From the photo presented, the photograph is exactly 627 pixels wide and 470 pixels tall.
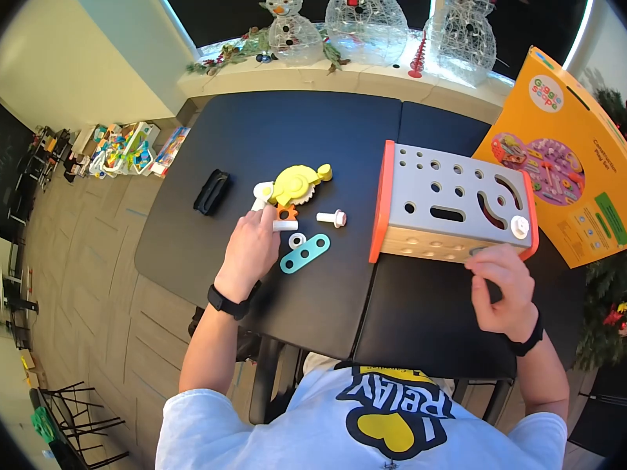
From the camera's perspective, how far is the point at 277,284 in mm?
449

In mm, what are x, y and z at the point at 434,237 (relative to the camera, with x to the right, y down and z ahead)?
(158, 4, 288)

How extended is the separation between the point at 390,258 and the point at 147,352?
68.75 inches

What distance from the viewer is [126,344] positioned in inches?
49.67

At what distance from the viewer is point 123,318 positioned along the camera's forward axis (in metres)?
1.336

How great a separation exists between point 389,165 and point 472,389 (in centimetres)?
125.4

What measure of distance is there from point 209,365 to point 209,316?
82 mm

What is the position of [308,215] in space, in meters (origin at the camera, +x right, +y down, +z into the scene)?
(-0.010, -0.038, 0.472)

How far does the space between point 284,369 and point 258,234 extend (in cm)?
47.3

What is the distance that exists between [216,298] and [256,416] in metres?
0.321

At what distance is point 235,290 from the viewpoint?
13.24 inches

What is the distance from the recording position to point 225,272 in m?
0.349

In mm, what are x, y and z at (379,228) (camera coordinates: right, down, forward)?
(81, -8, 288)

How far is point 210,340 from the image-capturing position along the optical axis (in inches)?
12.58

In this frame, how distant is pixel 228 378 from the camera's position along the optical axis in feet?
1.098

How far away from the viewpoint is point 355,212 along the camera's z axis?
455 mm

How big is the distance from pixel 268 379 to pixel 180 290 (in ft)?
0.948

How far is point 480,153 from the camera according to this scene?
404 mm
